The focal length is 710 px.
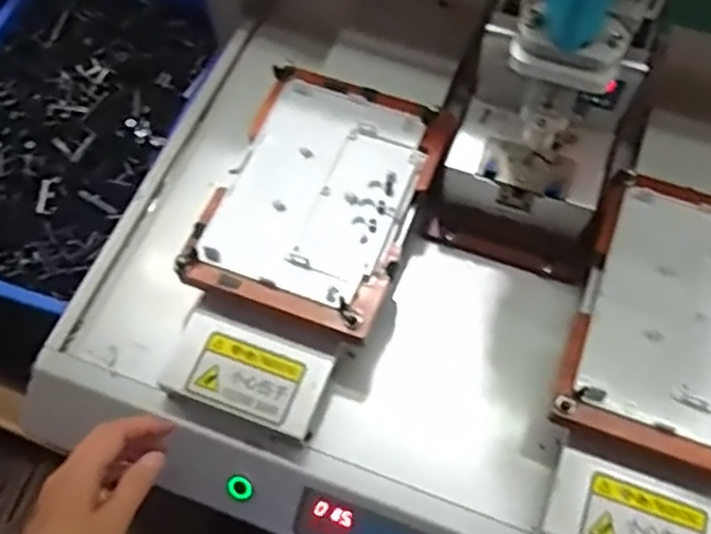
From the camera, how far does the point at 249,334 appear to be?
0.564 m

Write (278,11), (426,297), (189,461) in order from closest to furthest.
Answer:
(189,461), (426,297), (278,11)

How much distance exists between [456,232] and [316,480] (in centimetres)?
23.8

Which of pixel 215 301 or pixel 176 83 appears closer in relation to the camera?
pixel 215 301

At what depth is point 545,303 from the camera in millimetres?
604

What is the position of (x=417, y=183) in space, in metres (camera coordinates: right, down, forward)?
(0.050, -0.068, 0.581)

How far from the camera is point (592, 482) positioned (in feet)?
1.658

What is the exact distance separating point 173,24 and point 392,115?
37.9 cm

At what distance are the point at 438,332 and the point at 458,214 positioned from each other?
10.4cm

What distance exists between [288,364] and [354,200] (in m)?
0.141

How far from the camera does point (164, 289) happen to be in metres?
0.613

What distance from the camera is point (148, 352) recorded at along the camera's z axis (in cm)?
58.8

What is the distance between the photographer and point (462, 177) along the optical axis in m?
0.573

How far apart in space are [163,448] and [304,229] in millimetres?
197

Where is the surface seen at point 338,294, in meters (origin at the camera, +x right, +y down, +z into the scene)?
(-0.013, 0.020, 0.531)

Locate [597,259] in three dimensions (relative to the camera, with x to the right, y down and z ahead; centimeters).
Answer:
(19.1, -0.6, 55.7)

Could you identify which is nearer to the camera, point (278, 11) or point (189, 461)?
point (189, 461)

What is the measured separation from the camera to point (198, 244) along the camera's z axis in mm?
550

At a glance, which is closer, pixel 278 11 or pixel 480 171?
pixel 480 171

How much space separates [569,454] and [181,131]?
45.7 centimetres

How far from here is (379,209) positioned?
566 mm

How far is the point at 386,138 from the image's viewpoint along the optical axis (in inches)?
23.69

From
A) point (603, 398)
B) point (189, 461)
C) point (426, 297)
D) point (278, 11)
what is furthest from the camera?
point (278, 11)
